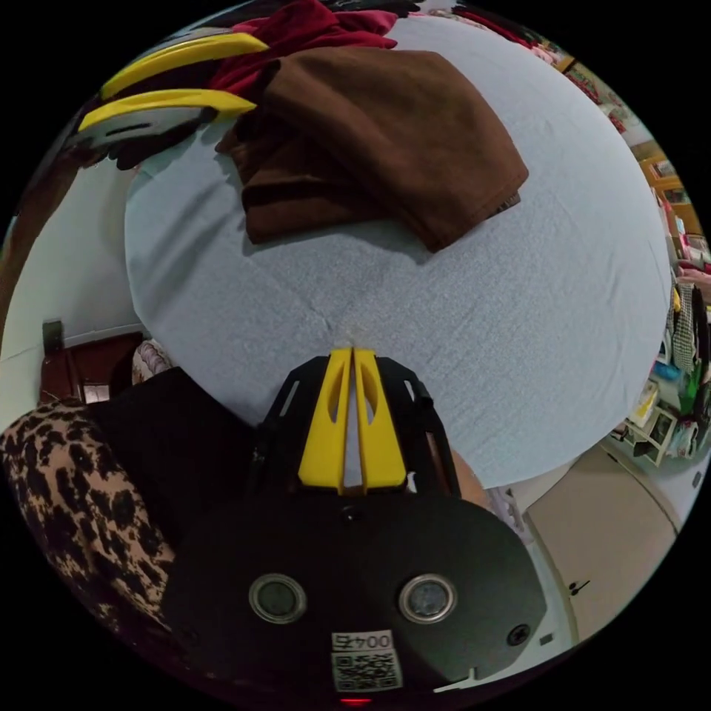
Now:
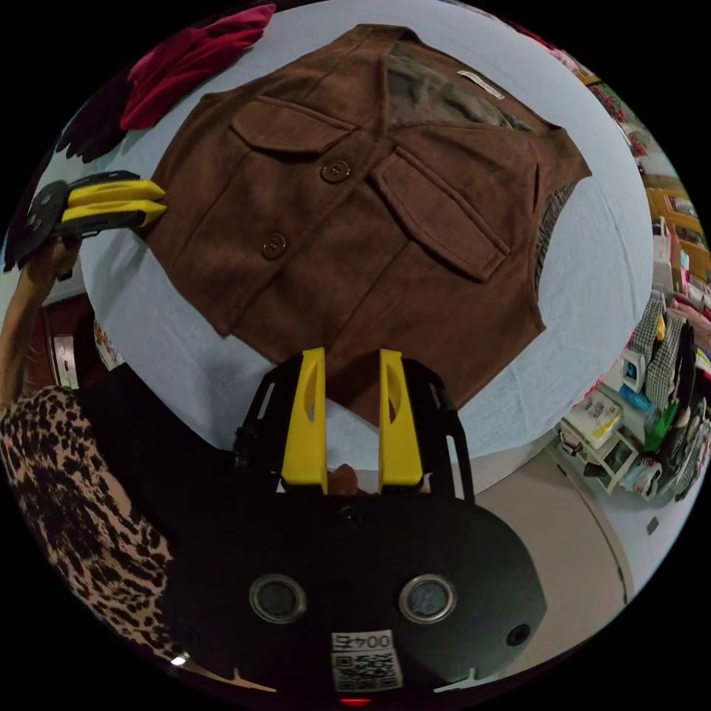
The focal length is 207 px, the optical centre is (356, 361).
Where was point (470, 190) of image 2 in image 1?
moved
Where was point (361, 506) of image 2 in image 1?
on the gripper
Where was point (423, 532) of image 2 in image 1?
on the gripper
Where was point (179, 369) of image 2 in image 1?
hidden
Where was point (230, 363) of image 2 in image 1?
hidden
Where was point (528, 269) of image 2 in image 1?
out of view
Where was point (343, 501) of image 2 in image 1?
on the gripper
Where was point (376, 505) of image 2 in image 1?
on the gripper
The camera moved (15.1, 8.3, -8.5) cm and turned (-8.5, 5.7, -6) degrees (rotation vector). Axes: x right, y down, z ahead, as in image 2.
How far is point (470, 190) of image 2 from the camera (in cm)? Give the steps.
Same point in image 1: it moved, so can't triangulate
Depth by eye ~ 11.7 cm
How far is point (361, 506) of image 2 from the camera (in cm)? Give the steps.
Same point in image 1: it moves with the camera, so can't triangulate
Depth by eye ~ 4.7 cm
